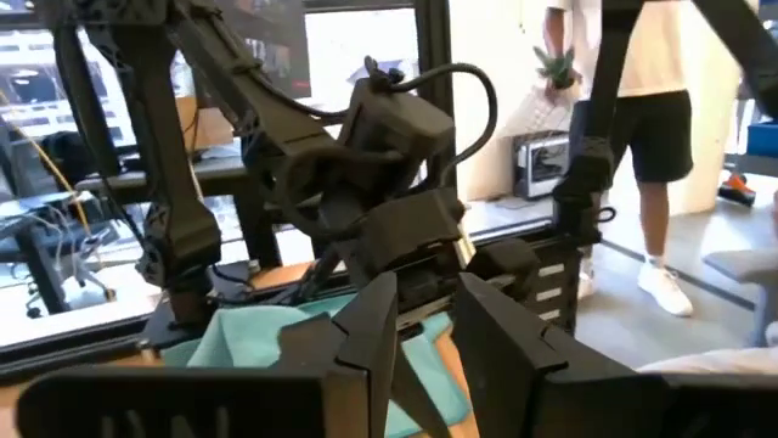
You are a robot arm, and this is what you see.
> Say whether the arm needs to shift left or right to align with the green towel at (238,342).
left
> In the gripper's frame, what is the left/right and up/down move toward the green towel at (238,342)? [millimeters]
185 millimeters to the left, 223 millimeters down
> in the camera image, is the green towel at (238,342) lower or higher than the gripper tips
lower
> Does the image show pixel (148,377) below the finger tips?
yes
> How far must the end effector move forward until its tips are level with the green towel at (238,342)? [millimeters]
274 millimeters
